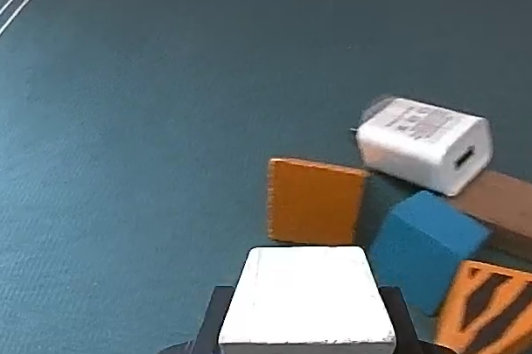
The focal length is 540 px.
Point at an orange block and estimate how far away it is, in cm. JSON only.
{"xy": [316, 200], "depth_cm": 17.4}
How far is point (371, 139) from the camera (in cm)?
20.6
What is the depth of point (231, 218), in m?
0.20
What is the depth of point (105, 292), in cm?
17.4
